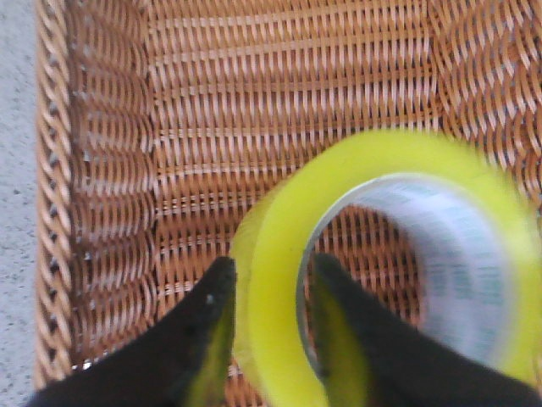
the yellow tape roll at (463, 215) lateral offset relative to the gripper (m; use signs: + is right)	0.07
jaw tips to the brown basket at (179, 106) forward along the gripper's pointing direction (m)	0.14
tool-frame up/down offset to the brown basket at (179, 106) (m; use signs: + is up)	0.03
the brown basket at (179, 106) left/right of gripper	left
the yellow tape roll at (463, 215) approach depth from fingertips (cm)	5
